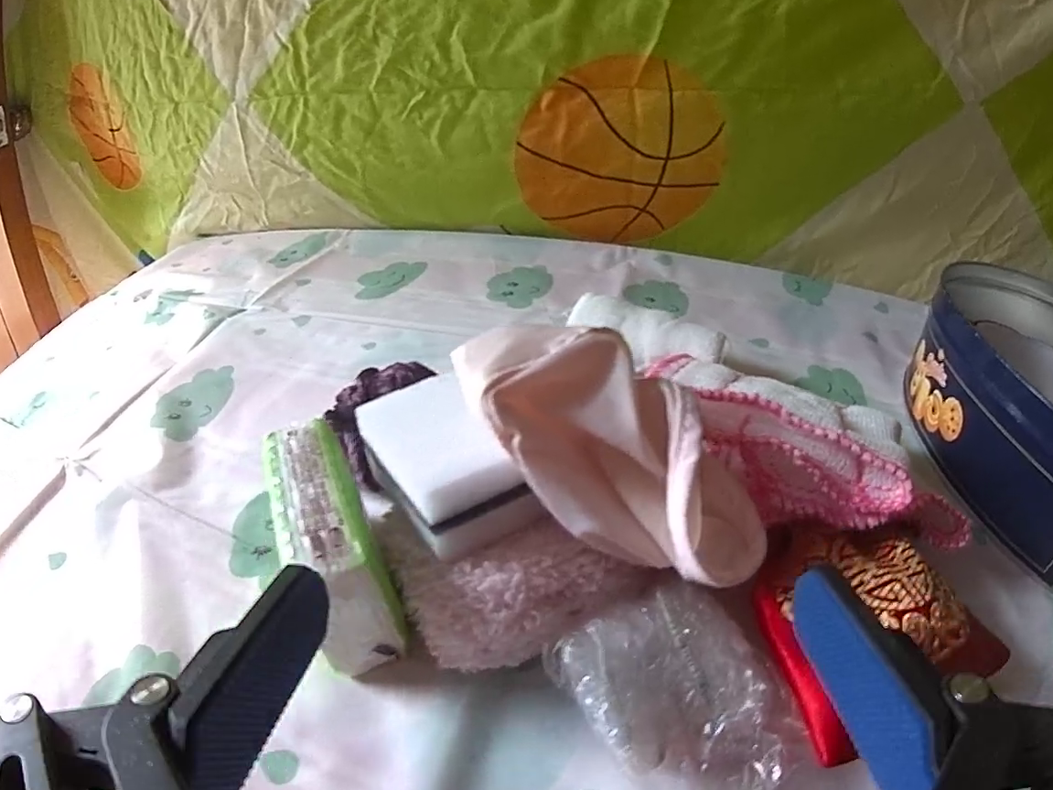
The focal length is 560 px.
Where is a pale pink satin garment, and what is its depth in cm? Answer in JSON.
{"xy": [607, 443], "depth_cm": 14.6}
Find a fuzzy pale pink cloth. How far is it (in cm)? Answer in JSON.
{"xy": [490, 609], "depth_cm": 14.2}
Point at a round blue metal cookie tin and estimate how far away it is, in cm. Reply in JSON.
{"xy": [1039, 406], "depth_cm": 16.4}
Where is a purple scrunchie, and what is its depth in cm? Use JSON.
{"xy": [379, 377], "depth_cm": 22.1}
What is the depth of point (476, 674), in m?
0.16
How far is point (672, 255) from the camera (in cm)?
41.1
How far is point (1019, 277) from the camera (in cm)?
30.2
